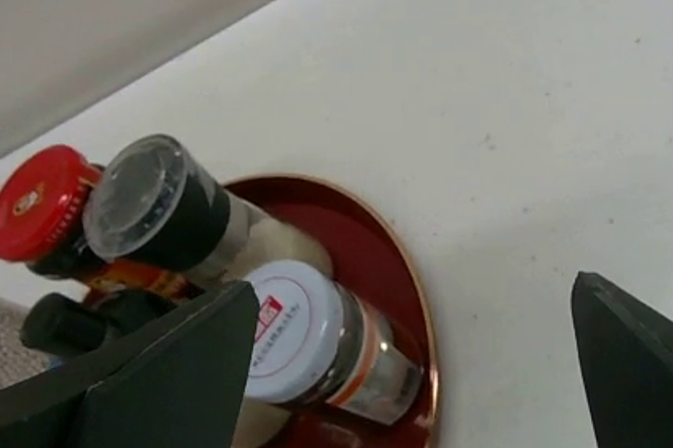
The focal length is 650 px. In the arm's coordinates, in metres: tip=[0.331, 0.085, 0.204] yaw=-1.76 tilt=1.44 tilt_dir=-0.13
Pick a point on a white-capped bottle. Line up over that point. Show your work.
White-capped bottle: pixel (293, 331)
Spot straight below the gripper: (605, 441)
Gap right in the picture: about -0.101 m
Gap up in the picture: about 0.036 m
Picture right, in the arm's axes = (cos(yaw), sin(yaw)) = (cos(-1.76), sin(-1.76)) = (-0.188, -0.982)
Picture up, in the arm's axes = (-sin(yaw), cos(yaw)) = (0.982, -0.188)
Move = gap right * picture right + gap up * picture up = -0.101 * (-0.188, -0.982) + 0.036 * (0.982, -0.188) = (0.054, 0.092) m
Target = tip + move = (0.331, 0.085) + (0.054, 0.092) = (0.385, 0.177) m
Length of the move = sqrt(0.054^2 + 0.092^2) = 0.107 m
Lined up already (within 0.02 m)? 0.107 >= 0.02, so no
